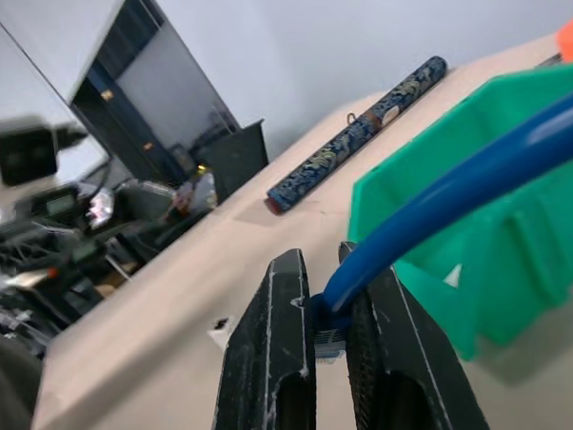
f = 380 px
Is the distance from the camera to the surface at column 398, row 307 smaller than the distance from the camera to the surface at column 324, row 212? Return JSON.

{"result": true}

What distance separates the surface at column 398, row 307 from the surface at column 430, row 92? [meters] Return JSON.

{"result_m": 0.619}

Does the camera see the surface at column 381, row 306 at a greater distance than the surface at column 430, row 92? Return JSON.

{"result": false}

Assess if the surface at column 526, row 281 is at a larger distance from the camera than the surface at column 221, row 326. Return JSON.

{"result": false}

